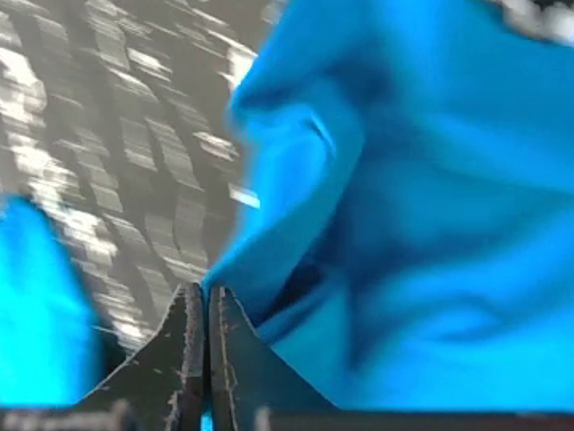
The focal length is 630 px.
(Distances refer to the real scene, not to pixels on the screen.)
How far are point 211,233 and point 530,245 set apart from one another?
168 millimetres

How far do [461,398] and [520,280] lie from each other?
4.6 centimetres

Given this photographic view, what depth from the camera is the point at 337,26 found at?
0.226m

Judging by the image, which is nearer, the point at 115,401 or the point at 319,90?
the point at 115,401

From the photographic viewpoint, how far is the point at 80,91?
0.398 m

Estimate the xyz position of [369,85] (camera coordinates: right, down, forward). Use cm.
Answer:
(2.8, -4.6, 22.5)

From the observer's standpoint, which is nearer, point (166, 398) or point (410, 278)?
point (166, 398)

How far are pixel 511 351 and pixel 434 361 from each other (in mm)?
25

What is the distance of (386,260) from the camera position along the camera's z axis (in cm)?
22.8

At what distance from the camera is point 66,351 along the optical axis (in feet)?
1.426

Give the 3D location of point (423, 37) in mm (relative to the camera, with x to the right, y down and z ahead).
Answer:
(44, -58, 211)

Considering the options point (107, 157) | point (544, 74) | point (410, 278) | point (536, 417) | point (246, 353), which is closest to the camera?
point (536, 417)

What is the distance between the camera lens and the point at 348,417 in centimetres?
3.5

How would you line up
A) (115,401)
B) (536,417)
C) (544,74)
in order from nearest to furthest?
1. (536,417)
2. (115,401)
3. (544,74)

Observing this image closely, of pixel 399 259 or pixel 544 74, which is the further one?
pixel 399 259

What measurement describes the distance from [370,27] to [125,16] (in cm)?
18.4

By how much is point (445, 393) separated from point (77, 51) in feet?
1.004

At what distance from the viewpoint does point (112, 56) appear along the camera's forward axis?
1.200 feet

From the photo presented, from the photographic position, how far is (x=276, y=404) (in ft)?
0.263

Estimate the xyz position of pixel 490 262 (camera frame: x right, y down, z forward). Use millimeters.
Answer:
(66, 16, 214)

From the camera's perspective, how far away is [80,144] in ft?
1.342

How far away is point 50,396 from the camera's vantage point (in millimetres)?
451

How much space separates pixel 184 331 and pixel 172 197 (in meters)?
0.242
